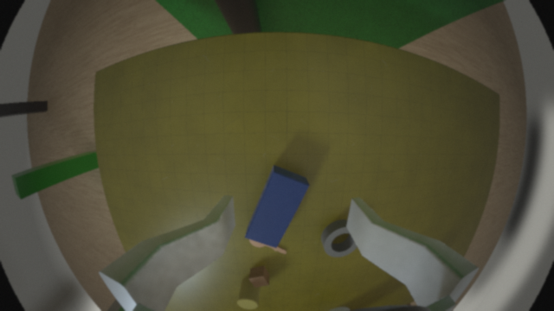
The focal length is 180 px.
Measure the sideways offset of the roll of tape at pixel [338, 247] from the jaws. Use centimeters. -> Right 7.2 centimeters
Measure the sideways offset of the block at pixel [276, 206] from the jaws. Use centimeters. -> Left 1.2 centimeters
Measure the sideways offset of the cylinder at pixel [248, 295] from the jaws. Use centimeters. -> Left 5.1 centimeters
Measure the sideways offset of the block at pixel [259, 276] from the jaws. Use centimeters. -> Left 3.7 centimeters
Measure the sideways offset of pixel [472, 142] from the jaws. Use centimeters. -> Right 34.9 centimeters
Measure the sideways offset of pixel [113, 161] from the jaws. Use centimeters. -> Left 26.8 centimeters
